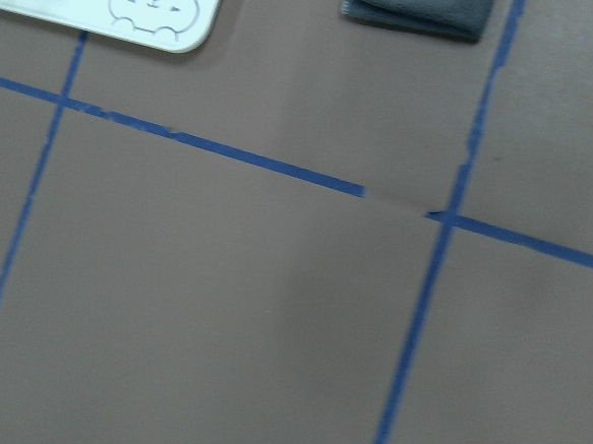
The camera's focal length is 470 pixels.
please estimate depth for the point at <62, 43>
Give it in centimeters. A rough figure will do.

49 centimeters

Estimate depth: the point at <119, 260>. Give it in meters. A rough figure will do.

0.45 meters

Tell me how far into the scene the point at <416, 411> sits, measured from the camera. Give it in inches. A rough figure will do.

15 inches

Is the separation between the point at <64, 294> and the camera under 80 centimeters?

yes

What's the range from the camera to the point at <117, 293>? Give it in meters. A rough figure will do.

0.44 meters

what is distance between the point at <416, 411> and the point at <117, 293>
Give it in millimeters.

286 millimeters

